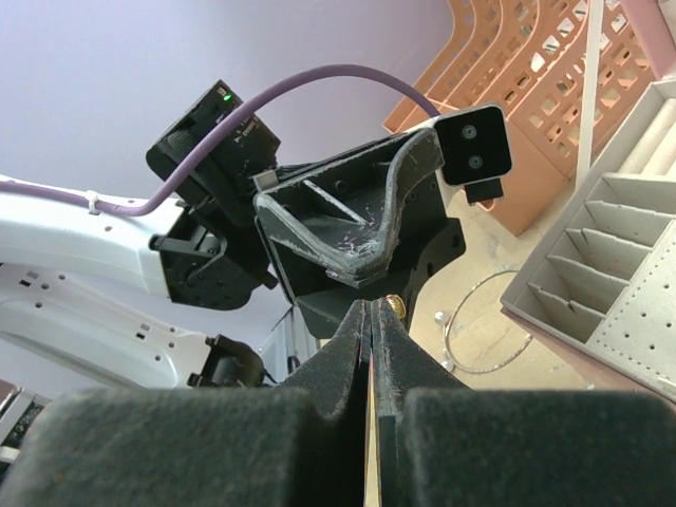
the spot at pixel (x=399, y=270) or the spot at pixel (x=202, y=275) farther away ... spot at pixel (x=202, y=275)
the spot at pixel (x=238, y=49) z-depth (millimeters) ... 646
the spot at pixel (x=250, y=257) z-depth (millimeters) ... 326
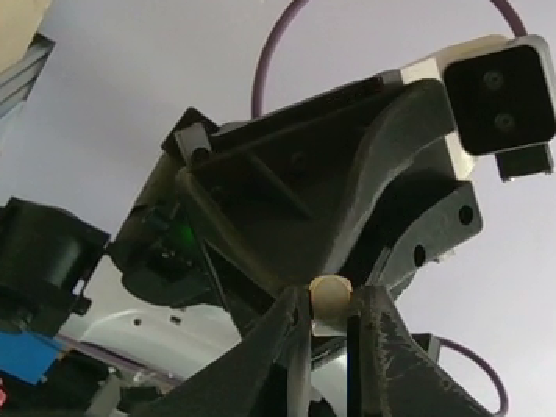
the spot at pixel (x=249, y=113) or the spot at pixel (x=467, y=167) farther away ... spot at pixel (x=249, y=113)
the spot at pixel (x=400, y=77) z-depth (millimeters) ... 259
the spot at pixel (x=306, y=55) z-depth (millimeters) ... 733
